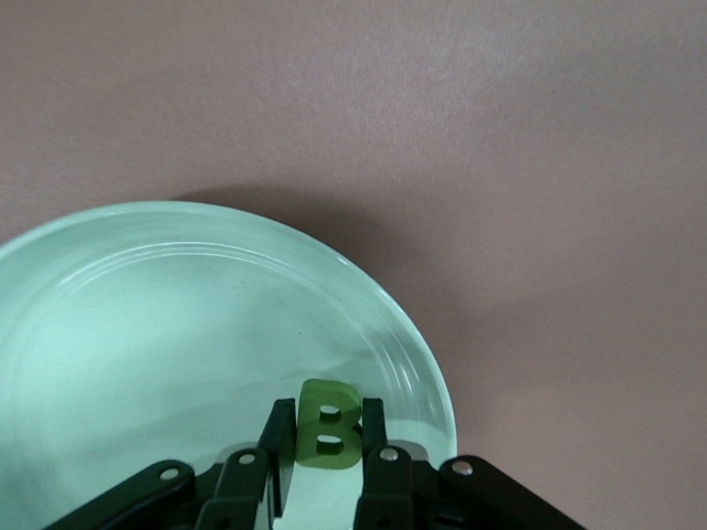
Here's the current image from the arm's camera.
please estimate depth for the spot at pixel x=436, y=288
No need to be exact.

Roughly 17cm from the viewpoint.

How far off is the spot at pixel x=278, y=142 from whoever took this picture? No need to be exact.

I'd say 15cm.

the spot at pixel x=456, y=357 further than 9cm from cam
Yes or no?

Yes

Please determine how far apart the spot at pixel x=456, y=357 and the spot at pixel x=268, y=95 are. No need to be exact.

They're about 12cm apart.

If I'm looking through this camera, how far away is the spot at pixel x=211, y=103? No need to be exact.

15cm or so.

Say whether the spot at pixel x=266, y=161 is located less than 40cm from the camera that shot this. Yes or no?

Yes

